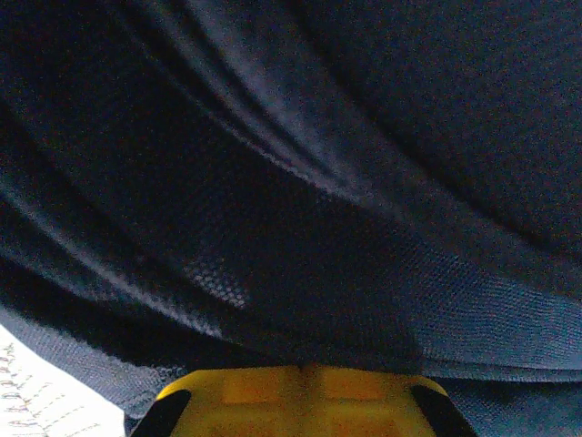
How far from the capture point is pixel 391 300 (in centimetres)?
6.6

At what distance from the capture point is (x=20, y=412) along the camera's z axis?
115 mm

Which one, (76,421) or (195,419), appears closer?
(195,419)

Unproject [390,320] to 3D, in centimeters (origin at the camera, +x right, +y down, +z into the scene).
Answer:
(1.8, 1.9, 6.6)

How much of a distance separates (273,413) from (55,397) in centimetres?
10.1

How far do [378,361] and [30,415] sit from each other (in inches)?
4.73

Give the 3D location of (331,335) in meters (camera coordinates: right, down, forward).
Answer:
(0.007, 0.021, 0.064)

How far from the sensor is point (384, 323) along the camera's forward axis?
6.6 centimetres

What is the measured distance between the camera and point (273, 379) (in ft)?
0.223

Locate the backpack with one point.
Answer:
(300,182)

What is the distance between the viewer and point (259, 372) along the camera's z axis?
70mm

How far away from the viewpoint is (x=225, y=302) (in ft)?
0.200

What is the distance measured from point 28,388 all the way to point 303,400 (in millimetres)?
105

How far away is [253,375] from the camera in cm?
7.0

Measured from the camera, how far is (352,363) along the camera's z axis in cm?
6.6
